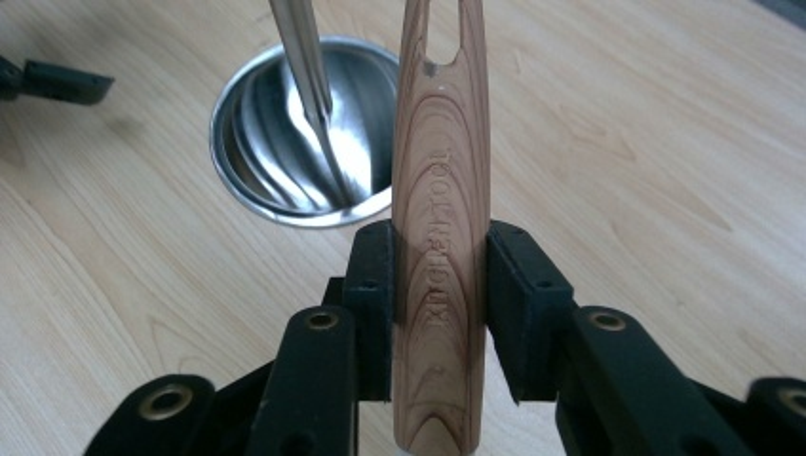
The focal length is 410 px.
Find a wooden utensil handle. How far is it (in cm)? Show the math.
Position in the image: (441, 236)
Opposite edges: (396, 228), (487, 228)
Size in the image = 487 - 396 = 91 px
Physical size: about 2.1 cm
Distance = focal length * physical size / size in the image = 410 * 2.1 / 91 = 9.5 cm
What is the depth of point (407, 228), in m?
0.093
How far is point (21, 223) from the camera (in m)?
0.248
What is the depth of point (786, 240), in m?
0.255
